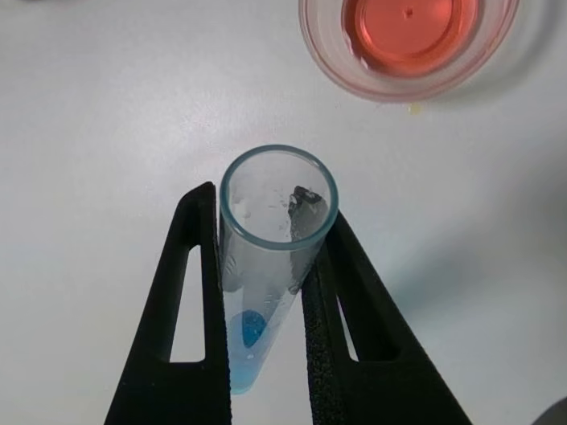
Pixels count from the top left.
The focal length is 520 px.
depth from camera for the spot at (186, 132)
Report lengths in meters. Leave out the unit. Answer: 0.31
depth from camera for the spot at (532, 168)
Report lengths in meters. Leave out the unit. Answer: 0.27
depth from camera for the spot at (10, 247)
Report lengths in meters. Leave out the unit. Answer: 0.36
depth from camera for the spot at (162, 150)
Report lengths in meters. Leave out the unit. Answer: 0.32
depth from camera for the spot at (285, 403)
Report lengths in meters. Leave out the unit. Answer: 0.32
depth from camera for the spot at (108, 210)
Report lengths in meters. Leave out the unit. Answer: 0.33
